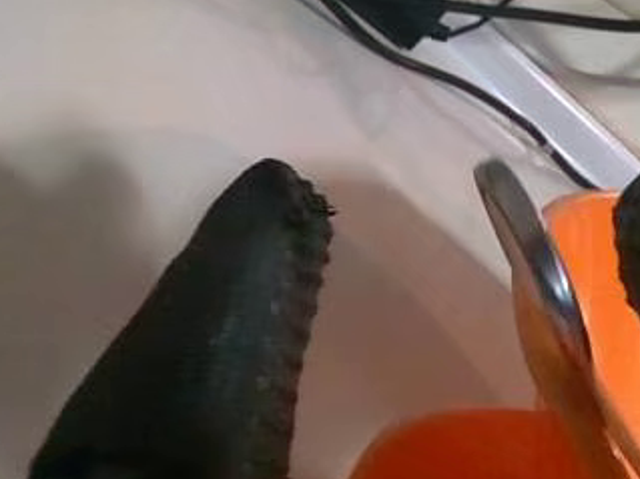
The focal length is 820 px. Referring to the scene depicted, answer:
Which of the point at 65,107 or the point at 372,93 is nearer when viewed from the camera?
the point at 65,107

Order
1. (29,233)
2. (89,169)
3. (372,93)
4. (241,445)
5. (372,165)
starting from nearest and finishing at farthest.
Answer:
1. (241,445)
2. (29,233)
3. (89,169)
4. (372,165)
5. (372,93)

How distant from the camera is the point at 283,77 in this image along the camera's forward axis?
30.4cm

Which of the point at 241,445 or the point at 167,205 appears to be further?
the point at 167,205

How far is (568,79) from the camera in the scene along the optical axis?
1.641 feet

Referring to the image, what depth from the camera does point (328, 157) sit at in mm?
278

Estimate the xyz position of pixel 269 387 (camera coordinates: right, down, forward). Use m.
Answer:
(-0.004, 0.012, 0.071)

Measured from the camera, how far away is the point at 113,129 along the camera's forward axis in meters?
0.207

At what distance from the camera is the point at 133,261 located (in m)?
0.179

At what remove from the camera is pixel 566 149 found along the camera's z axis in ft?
1.645

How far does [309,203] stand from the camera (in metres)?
0.093

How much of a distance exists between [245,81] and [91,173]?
10.3 centimetres

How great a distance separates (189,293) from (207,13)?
0.241m

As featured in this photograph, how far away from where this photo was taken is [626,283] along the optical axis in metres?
0.093

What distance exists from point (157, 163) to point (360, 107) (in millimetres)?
144

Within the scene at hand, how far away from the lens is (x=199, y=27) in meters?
0.285

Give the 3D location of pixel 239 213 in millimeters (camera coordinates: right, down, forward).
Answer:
(-8, -3, 87)

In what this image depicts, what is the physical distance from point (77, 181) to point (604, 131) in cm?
41.1

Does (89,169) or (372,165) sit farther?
(372,165)

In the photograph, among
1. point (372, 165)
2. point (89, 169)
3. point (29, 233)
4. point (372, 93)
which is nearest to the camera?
point (29, 233)

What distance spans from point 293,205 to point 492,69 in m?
0.425

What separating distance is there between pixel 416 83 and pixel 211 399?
0.367 meters

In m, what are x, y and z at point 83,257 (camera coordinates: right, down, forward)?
(-0.047, 0.003, 0.170)
